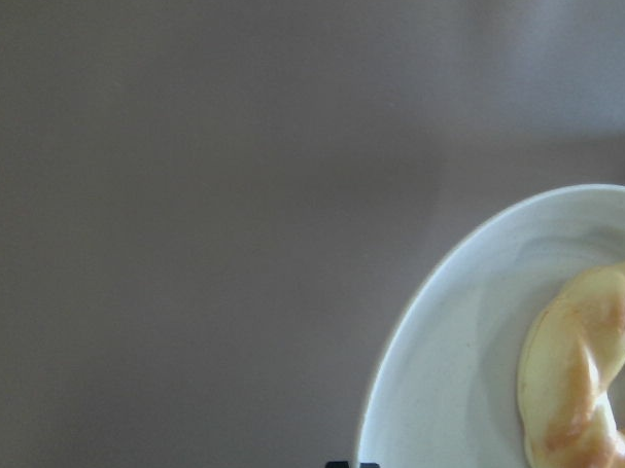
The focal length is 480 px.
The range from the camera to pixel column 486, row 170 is 13.2 inches.
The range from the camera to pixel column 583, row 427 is 6.8 inches.
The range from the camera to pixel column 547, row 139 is 13.9 inches.
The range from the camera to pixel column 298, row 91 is 11.4 inches.
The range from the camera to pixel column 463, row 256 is 6.9 inches.
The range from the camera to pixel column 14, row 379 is 9.8 inches.
